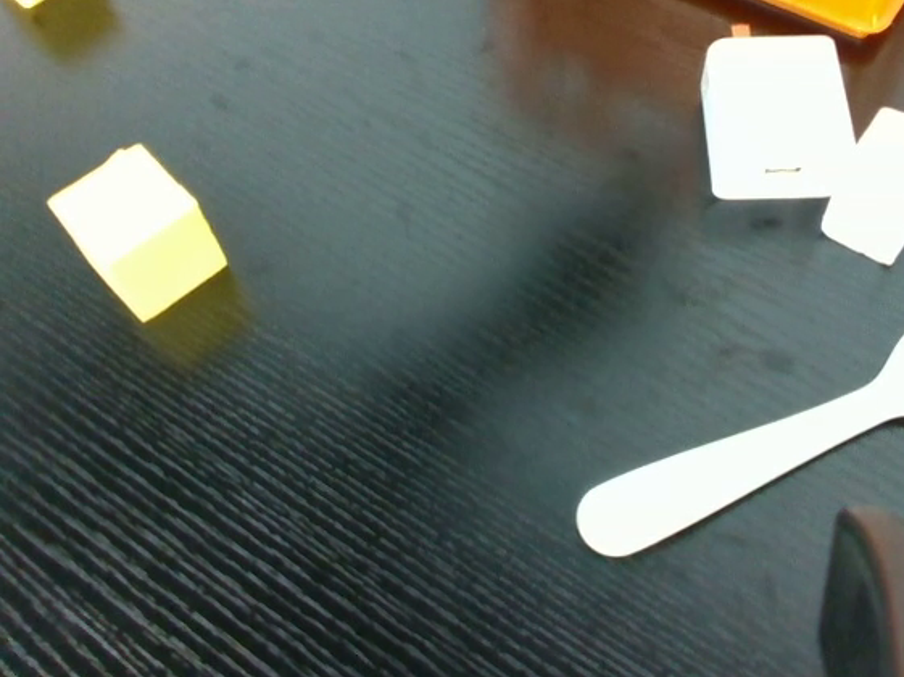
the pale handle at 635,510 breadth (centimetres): 1.8
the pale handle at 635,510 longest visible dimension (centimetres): 10.6
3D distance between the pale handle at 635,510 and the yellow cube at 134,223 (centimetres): 18.3
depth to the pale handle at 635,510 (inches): 11.7
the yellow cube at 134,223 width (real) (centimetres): 3.8
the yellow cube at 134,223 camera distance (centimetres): 31.7
